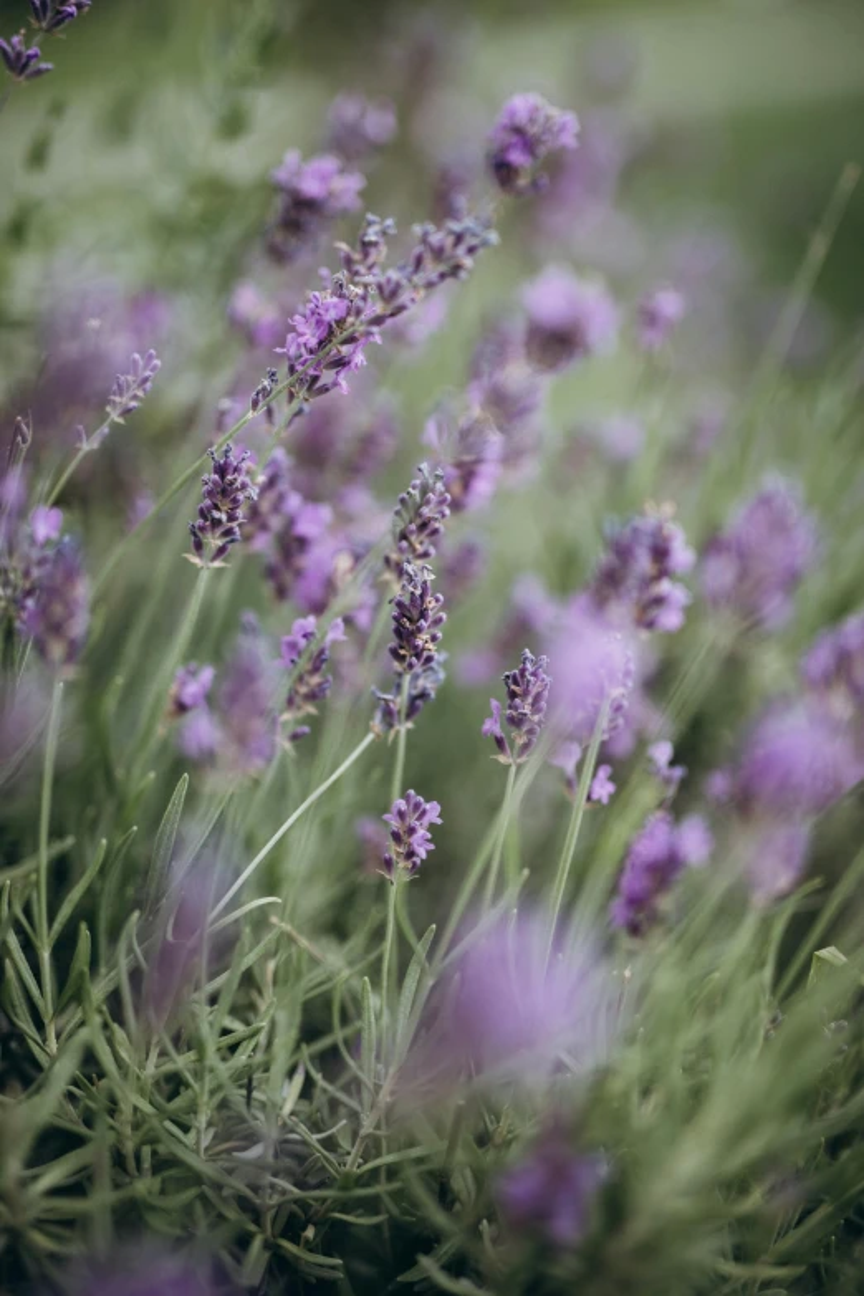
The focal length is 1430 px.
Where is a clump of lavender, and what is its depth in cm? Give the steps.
Position in the image: (412, 649)
Edges: (391, 732), (426, 566)
Span in pixels = √((426 - 391)² + (732 - 566)²) = 170 px
True span ≈ 3.4 cm
Distance = focal length · true span / span in pixels = 1430 · 3.4 / 170 = 28.6 cm
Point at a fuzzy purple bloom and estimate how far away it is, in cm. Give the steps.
Position in the image: (762, 556)
Edges: (737, 613), (792, 487)
Span in pixels = √((792 - 737)² + (613 - 487)²) = 137 px
True span ≈ 3.7 cm
Distance = focal length · true span / span in pixels = 1430 · 3.7 / 137 = 38.6 cm
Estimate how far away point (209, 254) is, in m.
0.439
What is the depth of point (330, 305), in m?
0.280
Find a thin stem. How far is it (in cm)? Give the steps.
Position in the image: (43, 866)
Edges: (50, 1051), (57, 681)
Span in pixels = √((57 - 50)² + (1051 - 681)²) = 370 px
True span ≈ 7.2 cm
Distance = focal length · true span / span in pixels = 1430 · 7.2 / 370 = 27.8 cm
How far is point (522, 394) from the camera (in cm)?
39.9
